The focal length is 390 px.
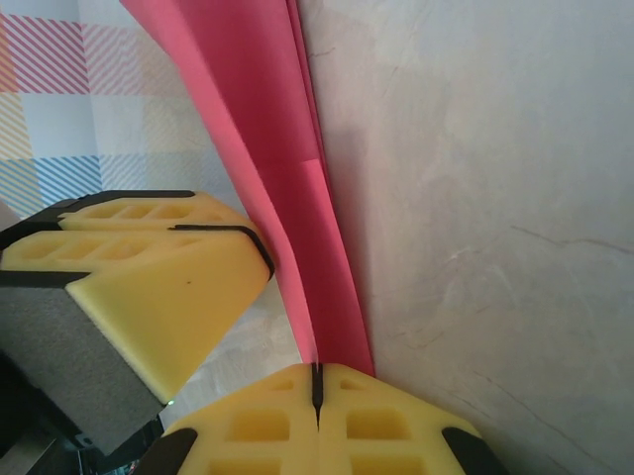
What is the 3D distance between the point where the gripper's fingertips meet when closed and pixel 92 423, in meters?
0.058

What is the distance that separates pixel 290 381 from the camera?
8.0 centimetres

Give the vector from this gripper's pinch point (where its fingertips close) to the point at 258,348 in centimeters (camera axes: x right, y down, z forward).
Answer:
(-2.2, 0.6, 5.2)

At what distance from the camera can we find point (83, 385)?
0.090m

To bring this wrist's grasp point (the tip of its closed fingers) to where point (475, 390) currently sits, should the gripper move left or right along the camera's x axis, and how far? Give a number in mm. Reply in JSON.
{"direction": "right", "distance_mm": 26}

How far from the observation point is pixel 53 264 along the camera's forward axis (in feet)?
0.284

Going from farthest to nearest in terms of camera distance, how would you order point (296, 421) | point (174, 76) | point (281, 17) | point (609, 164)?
point (174, 76), point (281, 17), point (296, 421), point (609, 164)

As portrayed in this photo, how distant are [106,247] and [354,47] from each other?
0.072 meters

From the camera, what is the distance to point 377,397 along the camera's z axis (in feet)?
0.235

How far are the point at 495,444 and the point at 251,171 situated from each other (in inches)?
2.78

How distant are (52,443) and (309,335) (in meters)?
0.091

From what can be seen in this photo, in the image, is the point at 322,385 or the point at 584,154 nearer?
the point at 584,154

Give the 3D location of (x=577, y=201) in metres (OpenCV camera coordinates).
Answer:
(0.032, -0.005, 0.047)

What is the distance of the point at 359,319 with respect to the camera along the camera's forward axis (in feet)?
0.284

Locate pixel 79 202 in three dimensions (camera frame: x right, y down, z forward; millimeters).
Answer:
(-76, -12, 126)

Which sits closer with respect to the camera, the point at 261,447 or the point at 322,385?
the point at 261,447

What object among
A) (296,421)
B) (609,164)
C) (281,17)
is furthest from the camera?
(281,17)

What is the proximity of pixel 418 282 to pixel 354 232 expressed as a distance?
19 millimetres

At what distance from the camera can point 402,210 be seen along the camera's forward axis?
0.072 metres

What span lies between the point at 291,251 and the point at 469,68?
0.050 m

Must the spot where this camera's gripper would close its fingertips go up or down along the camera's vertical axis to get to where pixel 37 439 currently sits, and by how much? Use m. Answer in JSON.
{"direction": "down", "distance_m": 0.024}

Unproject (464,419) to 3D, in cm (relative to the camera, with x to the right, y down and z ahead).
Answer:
(2.7, 3.2, 6.8)

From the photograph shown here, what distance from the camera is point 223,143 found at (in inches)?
3.75

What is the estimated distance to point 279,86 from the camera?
8.6cm

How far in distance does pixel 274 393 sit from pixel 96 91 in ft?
1.460

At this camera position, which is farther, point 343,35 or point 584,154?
point 343,35

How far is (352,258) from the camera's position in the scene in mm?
87
